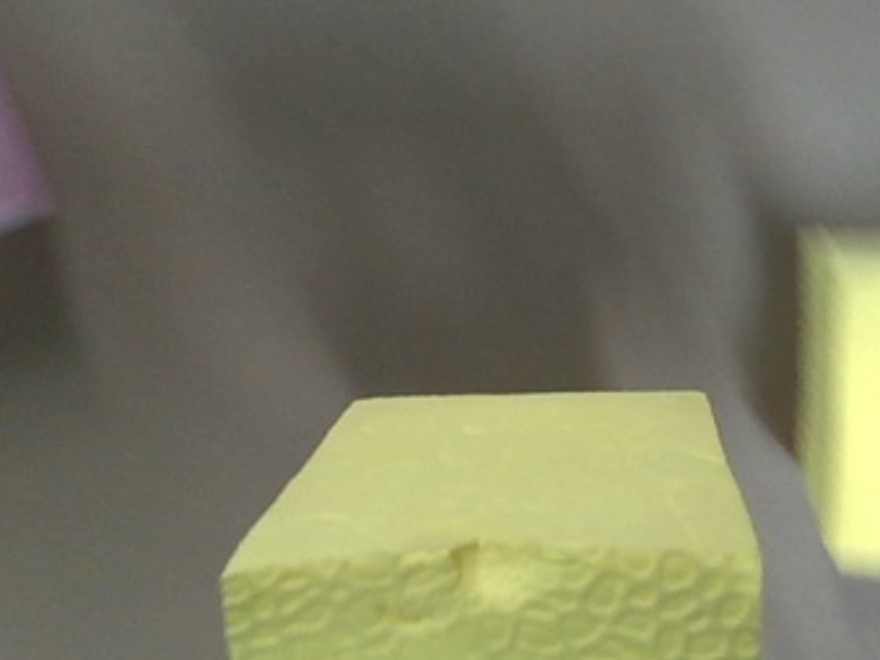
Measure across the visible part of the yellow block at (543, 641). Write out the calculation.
Actual span ≈ 5.7 cm
Edge pixels: (229, 641), (756, 641)
Span in the image = 756 − 229 = 527 px
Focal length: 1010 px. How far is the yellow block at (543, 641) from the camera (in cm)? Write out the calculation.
Distance = focal length × actual span ÷ span in the image = 1010 × 5.7 ÷ 527 = 10.9 cm
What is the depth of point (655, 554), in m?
0.106
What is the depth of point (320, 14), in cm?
25.8
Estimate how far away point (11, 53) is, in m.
0.270
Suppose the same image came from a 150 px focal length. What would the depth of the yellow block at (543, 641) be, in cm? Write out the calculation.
Distance = focal length × actual span ÷ span in the image = 150 × 5.7 ÷ 527 = 1.6 cm
